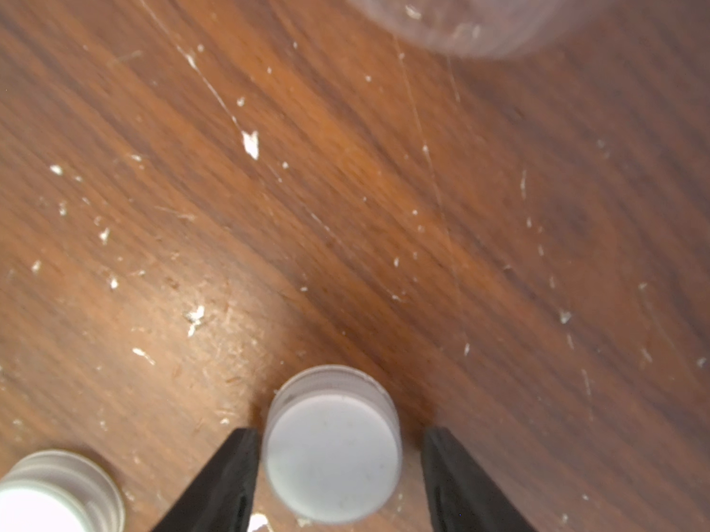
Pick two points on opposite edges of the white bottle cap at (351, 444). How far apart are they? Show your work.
Real size: about 3.7 cm
Edge pixels: (263, 444), (401, 444)
Size in pixels = 401 - 263 = 138 px
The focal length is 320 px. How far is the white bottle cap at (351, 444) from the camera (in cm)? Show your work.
Distance from the camera = focal length * real size / size in pixels = 320 * 3.7 / 138 = 8.6 cm
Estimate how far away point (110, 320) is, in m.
0.098
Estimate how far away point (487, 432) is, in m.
0.102
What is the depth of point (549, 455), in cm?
10.2
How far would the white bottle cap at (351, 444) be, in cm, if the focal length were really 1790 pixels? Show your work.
Distance from the camera = focal length * real size / size in pixels = 1790 * 3.7 / 138 = 48.0 cm
